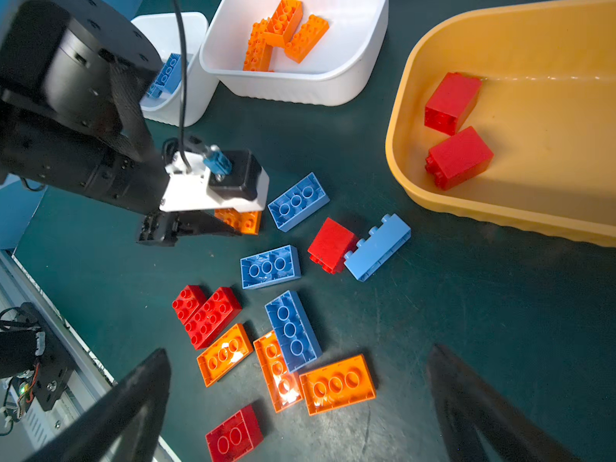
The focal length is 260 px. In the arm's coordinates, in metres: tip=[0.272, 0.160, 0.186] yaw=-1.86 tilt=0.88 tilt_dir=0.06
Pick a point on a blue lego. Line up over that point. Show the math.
Blue lego: at (364, 260)
Where the gripper would land: (361, 339)
Gap right in the image: about 0.012 m
Gap up in the image: about 0.065 m
Image right, in the arm's axes = (cos(yaw), sin(yaw)) = (cos(-1.86), sin(-1.86)) = (-0.285, -0.958)
Image up, in the arm's axes = (-sin(yaw), cos(yaw)) = (0.958, -0.285)
Move = gap right * image right + gap up * image up = 0.012 * (-0.285, -0.958) + 0.065 * (0.958, -0.285) = (0.059, -0.030) m
Goal = tip + move = (0.272, 0.160) + (0.059, -0.030) = (0.331, 0.130) m
Distance to move = sqrt(0.059^2 + (-0.030)^2) = 0.066 m
Already lined up (within 0.02 m)? 0.066 >= 0.02, so no
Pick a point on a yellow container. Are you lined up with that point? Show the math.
Yellow container: at (564, 118)
Where the gripper would land: (361, 339)
Gap right in the image: about 0.195 m
Gap up in the image: about 0.177 m
Image right, in the arm's axes = (cos(yaw), sin(yaw)) = (cos(-1.86), sin(-1.86)) = (-0.285, -0.958)
Image up, in the arm's axes = (-sin(yaw), cos(yaw)) = (0.958, -0.285)
Move = gap right * image right + gap up * image up = 0.195 * (-0.285, -0.958) + 0.177 * (0.958, -0.285) = (0.114, -0.237) m
Goal = tip + move = (0.272, 0.160) + (0.114, -0.237) = (0.386, -0.077) m
Distance to move = sqrt(0.114^2 + (-0.237)^2) = 0.263 m
Lined up (within 0.02 m)? 0.263 >= 0.02, so no
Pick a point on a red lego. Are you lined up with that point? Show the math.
Red lego: at (459, 158)
Where the gripper would land: (361, 339)
Gap right in the image: about 0.102 m
Gap up in the image: about 0.145 m
Image right, in the arm's axes = (cos(yaw), sin(yaw)) = (cos(-1.86), sin(-1.86)) = (-0.285, -0.958)
Image up, in the arm's axes = (-sin(yaw), cos(yaw)) = (0.958, -0.285)
Move = gap right * image right + gap up * image up = 0.102 * (-0.285, -0.958) + 0.145 * (0.958, -0.285) = (0.110, -0.139) m
Goal = tip + move = (0.272, 0.160) + (0.110, -0.139) = (0.382, 0.021) m
Distance to move = sqrt(0.110^2 + (-0.139)^2) = 0.177 m
Lined up (within 0.02 m)? 0.177 >= 0.02, so no
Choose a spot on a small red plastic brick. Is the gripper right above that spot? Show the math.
Small red plastic brick: at (451, 103)
Where the gripper would land: (361, 339)
Gap right in the image: about 0.106 m
Gap up in the image: about 0.199 m
Image right, in the arm's axes = (cos(yaw), sin(yaw)) = (cos(-1.86), sin(-1.86)) = (-0.285, -0.958)
Image up, in the arm's axes = (-sin(yaw), cos(yaw)) = (0.958, -0.285)
Move = gap right * image right + gap up * image up = 0.106 * (-0.285, -0.958) + 0.199 * (0.958, -0.285) = (0.160, -0.158) m
Goal = tip + move = (0.272, 0.160) + (0.160, -0.158) = (0.432, 0.002) m
Distance to move = sqrt(0.160^2 + (-0.158)^2) = 0.225 m
Lined up (within 0.02 m)? 0.225 >= 0.02, so no
